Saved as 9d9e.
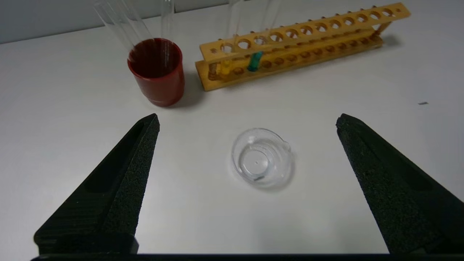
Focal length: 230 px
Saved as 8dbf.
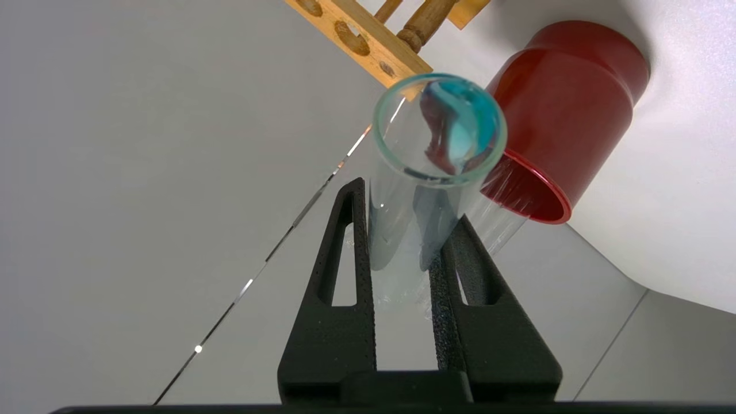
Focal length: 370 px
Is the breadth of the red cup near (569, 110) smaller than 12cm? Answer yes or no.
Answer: Yes
